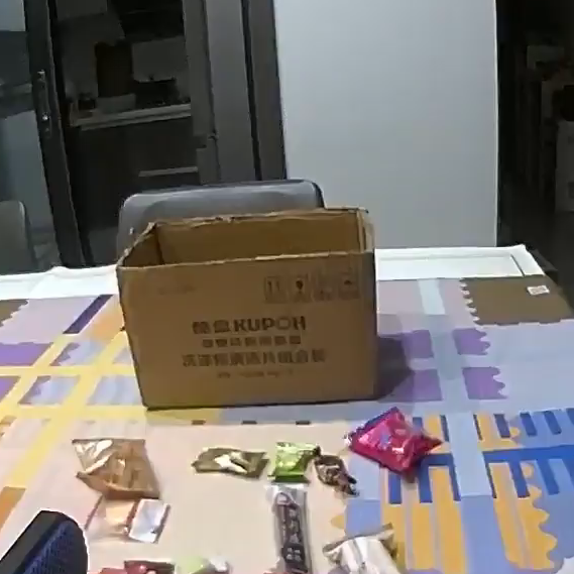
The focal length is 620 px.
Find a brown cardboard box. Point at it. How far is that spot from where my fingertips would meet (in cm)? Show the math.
Where the fingertips would meet: at (346, 502), depth: about 12.9 cm
Brown cardboard box: at (250, 307), depth: about 54.3 cm
Forward = object depth - fingertip depth = 54.3 - 12.9 = 41.4 cm
Right of the fingertips: about -8.1 cm
Down from the fingertips: about -5.7 cm
Total distance = sqrt(forward^2 + right^2 + down^2) = sqrt(41.4^2 + (-8.1)^2 + (-5.7)^2) = 42.6 cm
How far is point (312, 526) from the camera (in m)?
0.441
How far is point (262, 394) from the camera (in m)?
0.587
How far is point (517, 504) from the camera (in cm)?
44.5
